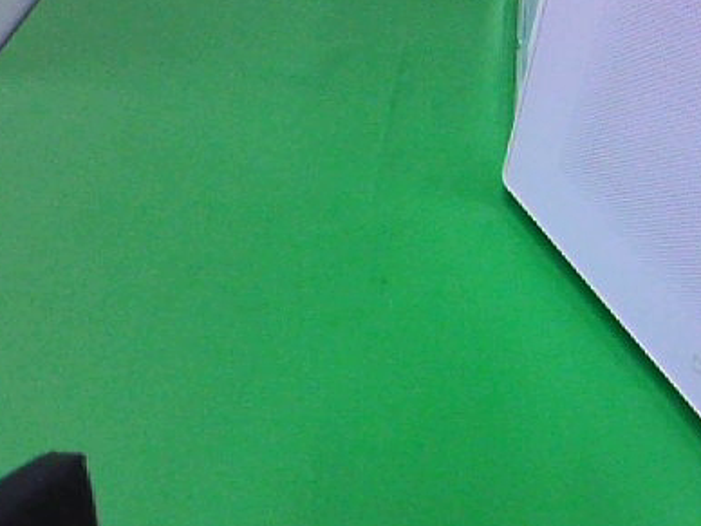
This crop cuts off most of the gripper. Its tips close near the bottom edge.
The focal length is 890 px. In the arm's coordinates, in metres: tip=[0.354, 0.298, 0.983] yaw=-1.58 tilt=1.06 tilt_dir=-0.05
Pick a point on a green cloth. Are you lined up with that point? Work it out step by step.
Green cloth: at (214, 250)
Going straight down, the gripper lands: below the picture
Gap right in the picture ≈ -0.111 m
Gap up in the picture ≈ 0.273 m
Picture right, in the arm's axes = (cos(yaw), sin(yaw)) = (cos(-1.58), sin(-1.58)) = (-0.009, -1.000)
Picture up, in the arm's axes = (-sin(yaw), cos(yaw)) = (1.000, -0.009)
Move = gap right * picture right + gap up * picture up = -0.111 * (-0.009, -1.000) + 0.273 * (1.000, -0.009) = (0.274, 0.109) m
Goal = tip + move = (0.354, 0.298) + (0.274, 0.109) = (0.628, 0.407) m
Distance to move = sqrt(0.274^2 + 0.109^2) = 0.295 m
Lined up (within 0.02 m)? 0.295 >= 0.02, so no
